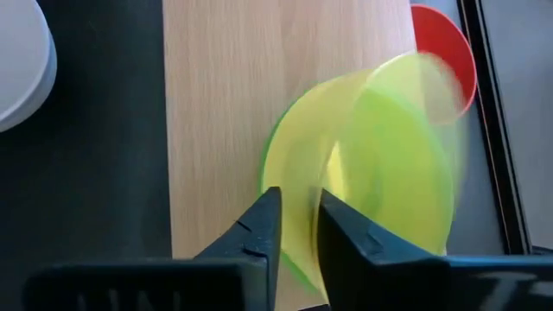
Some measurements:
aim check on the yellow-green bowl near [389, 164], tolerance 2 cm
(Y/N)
N
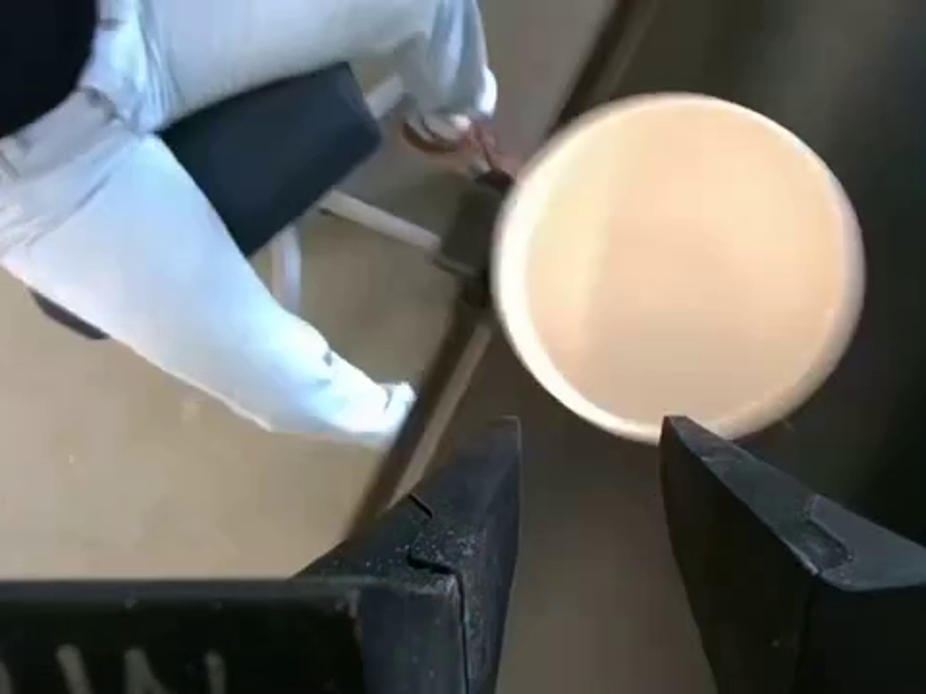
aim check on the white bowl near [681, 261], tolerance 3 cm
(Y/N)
N
